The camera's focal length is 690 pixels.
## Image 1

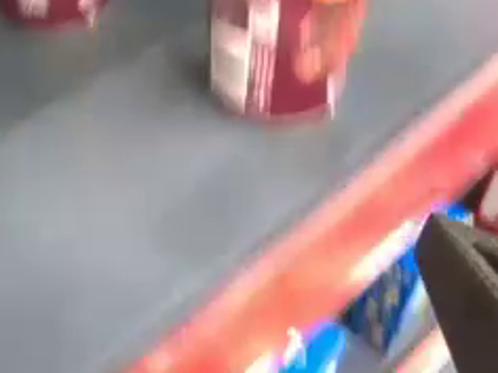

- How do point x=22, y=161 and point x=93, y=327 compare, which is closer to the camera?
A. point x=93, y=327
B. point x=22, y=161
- A
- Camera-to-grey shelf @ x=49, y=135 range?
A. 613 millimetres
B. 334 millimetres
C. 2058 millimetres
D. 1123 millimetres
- B
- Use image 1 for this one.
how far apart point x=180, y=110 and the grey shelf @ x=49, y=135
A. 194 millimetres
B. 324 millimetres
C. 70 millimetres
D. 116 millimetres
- C
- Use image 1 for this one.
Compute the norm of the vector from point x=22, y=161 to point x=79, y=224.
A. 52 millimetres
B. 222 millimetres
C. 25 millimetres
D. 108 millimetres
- A
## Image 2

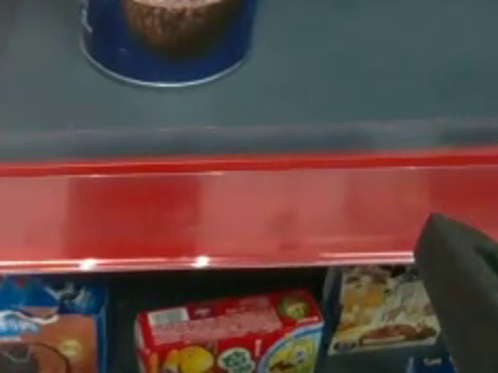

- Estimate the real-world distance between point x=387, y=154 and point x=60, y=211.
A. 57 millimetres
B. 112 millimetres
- B
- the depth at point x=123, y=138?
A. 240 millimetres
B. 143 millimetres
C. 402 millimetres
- A
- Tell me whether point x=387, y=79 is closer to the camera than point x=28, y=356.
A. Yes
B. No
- A
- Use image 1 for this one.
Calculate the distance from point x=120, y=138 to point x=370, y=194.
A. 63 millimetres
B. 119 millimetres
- B
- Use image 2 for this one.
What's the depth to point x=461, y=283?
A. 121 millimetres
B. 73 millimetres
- A
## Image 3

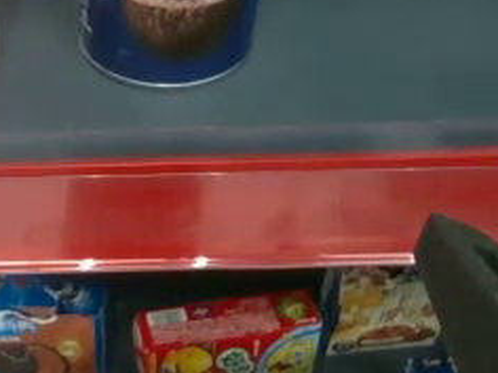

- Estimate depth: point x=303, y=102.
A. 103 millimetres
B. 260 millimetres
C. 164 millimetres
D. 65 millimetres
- B
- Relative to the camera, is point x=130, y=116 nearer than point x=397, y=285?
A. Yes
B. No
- A
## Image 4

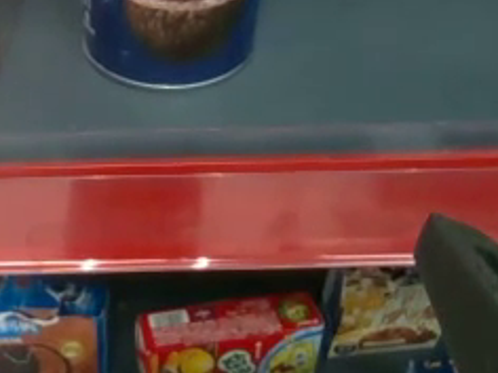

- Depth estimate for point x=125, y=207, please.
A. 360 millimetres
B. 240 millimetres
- B
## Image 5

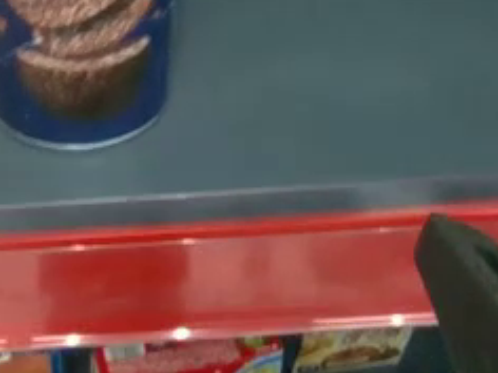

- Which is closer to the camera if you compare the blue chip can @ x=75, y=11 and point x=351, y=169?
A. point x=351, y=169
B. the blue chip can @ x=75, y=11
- B
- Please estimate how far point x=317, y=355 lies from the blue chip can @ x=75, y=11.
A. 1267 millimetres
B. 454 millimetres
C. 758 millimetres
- B
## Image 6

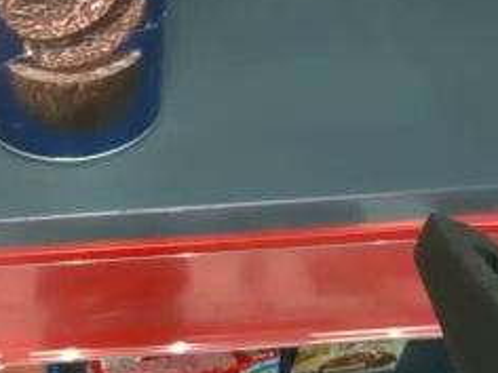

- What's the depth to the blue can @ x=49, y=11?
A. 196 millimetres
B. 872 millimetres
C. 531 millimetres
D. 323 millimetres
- A
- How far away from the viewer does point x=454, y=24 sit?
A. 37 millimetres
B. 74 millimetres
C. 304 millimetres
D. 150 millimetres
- C
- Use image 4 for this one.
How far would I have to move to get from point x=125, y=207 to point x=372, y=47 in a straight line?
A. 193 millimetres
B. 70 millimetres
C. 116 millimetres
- C
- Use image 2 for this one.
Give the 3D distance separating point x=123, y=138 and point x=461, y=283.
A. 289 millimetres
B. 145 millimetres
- B
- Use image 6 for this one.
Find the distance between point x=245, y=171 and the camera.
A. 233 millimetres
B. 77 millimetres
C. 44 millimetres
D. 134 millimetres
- A
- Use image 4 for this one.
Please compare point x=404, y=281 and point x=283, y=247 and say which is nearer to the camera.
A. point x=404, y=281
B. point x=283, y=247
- B
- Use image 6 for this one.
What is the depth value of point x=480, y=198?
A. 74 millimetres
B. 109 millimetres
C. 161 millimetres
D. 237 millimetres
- D
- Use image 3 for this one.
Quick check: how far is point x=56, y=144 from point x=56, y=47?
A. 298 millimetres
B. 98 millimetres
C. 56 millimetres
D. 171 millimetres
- C
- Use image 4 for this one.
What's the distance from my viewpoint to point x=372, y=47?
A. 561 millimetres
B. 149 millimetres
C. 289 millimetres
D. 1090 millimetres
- C
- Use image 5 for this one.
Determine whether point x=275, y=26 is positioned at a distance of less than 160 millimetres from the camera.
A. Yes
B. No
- B
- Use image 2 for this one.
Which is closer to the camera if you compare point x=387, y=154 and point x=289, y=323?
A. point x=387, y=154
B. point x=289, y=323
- A
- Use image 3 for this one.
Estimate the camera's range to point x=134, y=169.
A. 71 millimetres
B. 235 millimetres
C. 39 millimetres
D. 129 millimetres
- B
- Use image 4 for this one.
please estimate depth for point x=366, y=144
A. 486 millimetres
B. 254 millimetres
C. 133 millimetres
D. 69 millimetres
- B
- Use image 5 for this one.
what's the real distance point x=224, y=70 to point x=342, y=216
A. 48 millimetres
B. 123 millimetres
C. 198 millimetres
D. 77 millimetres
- D
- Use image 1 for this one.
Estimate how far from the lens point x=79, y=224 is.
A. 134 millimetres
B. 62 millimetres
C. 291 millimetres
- C
